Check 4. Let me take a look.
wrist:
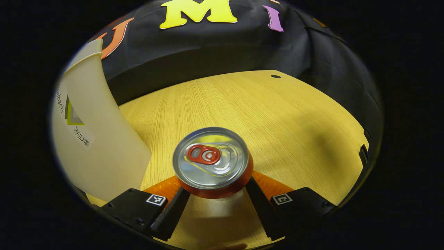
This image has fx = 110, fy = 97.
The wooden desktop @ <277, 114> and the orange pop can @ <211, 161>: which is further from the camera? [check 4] wooden desktop
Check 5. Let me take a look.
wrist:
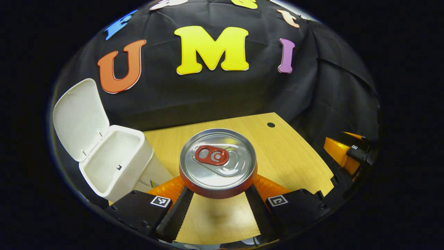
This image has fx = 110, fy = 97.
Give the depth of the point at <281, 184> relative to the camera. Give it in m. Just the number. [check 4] 0.090
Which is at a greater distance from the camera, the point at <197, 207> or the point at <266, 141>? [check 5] point at <266, 141>
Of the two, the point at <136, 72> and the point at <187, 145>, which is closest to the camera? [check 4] point at <187, 145>
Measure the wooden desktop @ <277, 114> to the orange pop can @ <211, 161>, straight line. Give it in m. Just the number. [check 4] 0.228
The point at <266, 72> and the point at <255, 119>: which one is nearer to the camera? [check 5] point at <266, 72>
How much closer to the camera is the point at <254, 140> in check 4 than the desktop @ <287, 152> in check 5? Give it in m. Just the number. 0.250
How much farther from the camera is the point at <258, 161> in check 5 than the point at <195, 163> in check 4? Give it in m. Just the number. 0.352
